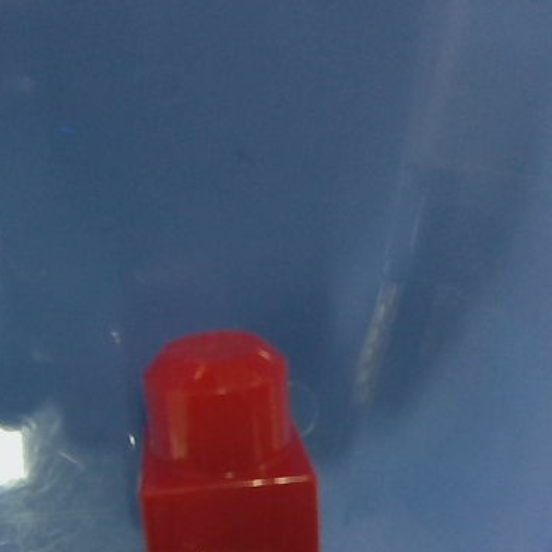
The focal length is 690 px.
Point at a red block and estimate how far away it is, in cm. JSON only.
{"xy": [230, 514], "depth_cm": 12.7}
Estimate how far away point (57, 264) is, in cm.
14.0
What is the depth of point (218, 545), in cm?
12.8
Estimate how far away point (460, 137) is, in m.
0.144
